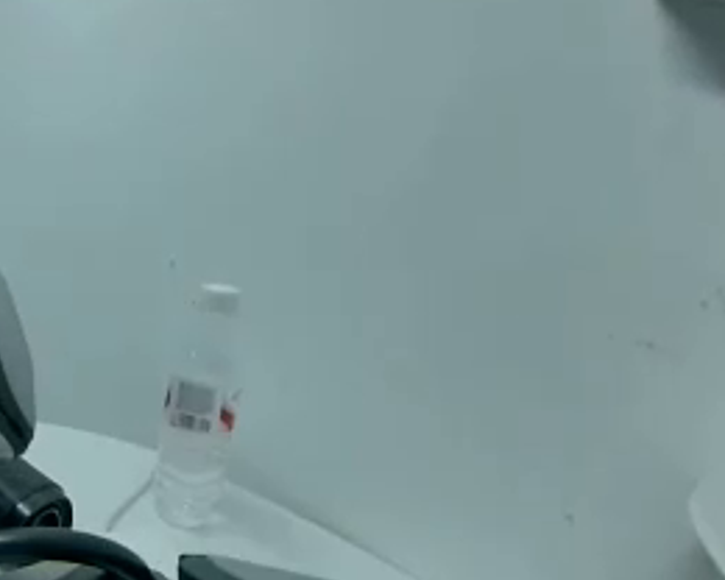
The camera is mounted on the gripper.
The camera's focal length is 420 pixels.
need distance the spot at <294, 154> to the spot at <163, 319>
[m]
0.270 meters

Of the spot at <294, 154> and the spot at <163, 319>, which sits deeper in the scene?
the spot at <163, 319>

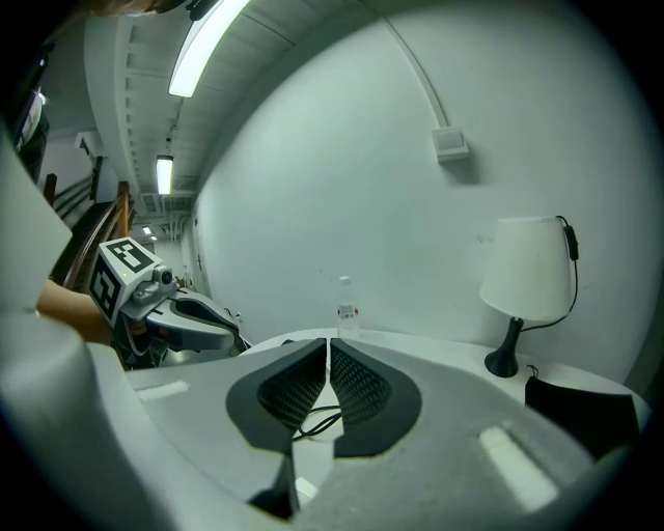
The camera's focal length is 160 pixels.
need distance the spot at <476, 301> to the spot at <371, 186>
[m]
0.466 meters

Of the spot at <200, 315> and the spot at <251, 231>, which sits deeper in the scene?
the spot at <251, 231>

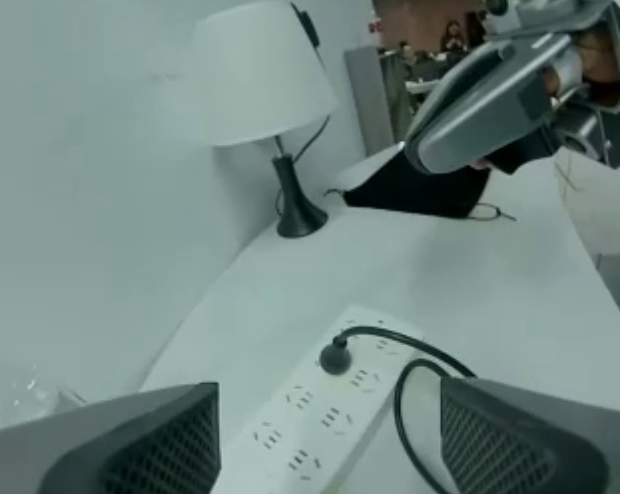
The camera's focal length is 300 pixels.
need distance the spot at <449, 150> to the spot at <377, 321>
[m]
0.198 meters

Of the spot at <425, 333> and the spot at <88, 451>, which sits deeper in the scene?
the spot at <425, 333>

